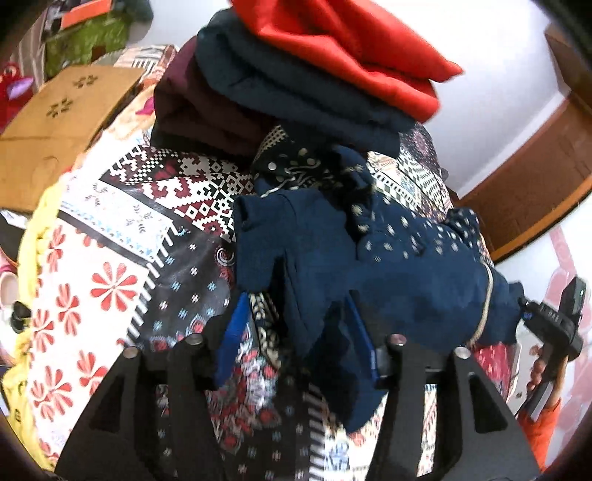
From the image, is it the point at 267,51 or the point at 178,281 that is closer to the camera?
the point at 267,51

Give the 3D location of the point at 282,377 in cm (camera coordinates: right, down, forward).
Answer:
(-1.1, 10.6, 15.2)

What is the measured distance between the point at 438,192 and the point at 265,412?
0.675 meters

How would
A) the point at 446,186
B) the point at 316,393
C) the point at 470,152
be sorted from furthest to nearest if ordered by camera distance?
the point at 446,186
the point at 470,152
the point at 316,393

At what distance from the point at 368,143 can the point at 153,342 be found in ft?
0.874

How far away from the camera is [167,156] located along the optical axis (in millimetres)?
204

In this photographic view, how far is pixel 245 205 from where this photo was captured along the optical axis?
165 mm

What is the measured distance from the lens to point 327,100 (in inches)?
6.53

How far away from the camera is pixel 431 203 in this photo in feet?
1.479

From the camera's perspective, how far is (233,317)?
0.094 meters

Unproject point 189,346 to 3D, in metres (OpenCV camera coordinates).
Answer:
(-0.038, 0.038, 0.068)

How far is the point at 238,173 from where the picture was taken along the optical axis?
0.811 ft

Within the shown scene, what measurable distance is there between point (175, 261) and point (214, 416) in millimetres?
127

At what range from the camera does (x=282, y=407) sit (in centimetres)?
13.9

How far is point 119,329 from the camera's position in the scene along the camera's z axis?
0.390 ft

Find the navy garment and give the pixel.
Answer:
(389, 266)

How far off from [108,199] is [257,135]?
0.160 m

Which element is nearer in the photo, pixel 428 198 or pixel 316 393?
pixel 316 393
